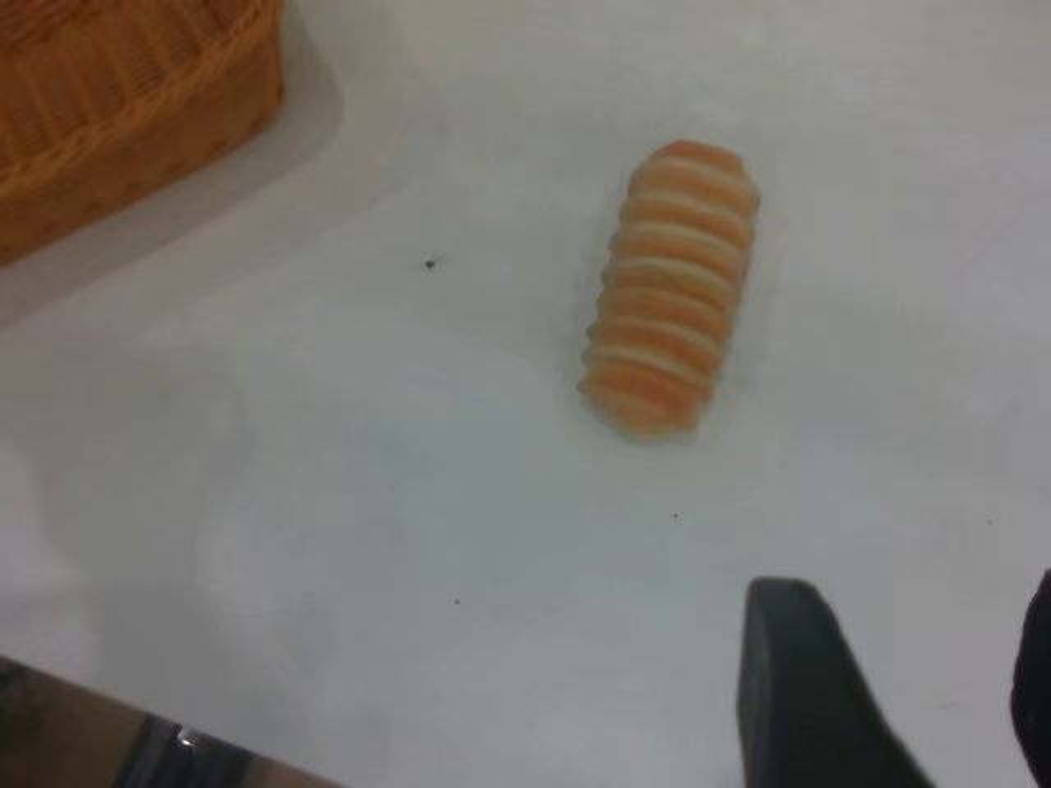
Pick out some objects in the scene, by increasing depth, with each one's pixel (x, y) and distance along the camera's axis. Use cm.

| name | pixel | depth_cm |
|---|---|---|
| orange striped bread roll | [674, 276] | 44.4 |
| brown wicker basket | [105, 104] | 53.7 |

